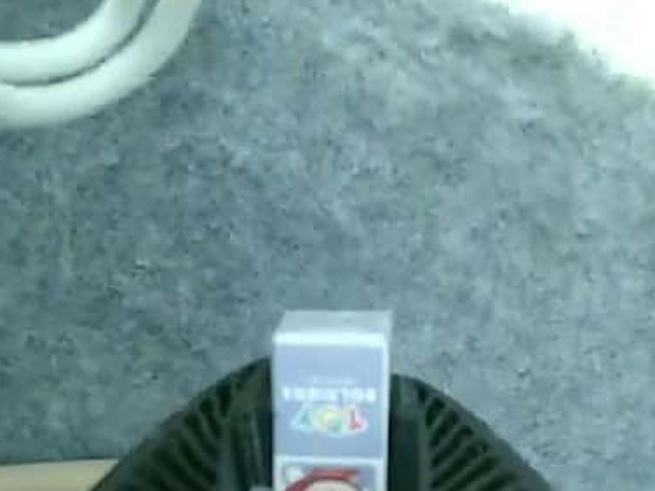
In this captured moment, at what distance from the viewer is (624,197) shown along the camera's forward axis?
0.665 feet

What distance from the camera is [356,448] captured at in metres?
0.11

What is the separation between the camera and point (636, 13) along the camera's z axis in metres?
0.19

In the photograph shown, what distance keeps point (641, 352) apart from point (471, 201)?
65mm

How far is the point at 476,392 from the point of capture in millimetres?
219

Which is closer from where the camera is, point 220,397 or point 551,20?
point 220,397

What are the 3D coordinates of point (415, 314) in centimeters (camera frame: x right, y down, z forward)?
(2.4, 1.9, 21.4)

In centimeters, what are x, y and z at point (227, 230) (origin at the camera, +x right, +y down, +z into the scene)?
(-2.7, -0.4, 21.1)

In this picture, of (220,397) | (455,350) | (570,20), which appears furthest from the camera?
(455,350)

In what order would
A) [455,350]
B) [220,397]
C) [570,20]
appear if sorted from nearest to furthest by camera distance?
[220,397], [570,20], [455,350]

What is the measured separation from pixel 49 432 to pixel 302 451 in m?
0.14

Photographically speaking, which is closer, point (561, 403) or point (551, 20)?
point (551, 20)

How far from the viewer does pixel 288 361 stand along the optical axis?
111 millimetres

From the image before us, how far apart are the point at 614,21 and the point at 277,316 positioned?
0.379 ft

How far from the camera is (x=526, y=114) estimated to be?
7.82 inches

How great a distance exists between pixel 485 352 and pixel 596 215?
4.8 cm

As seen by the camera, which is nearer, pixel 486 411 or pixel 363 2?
pixel 363 2

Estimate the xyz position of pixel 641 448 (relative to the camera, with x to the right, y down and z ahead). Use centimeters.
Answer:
(9.0, 5.8, 22.1)

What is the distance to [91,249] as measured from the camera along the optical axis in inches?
8.42

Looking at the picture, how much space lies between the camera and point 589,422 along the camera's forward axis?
0.721 ft

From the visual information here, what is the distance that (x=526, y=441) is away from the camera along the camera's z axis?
0.22m

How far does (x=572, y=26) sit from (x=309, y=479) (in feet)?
0.44
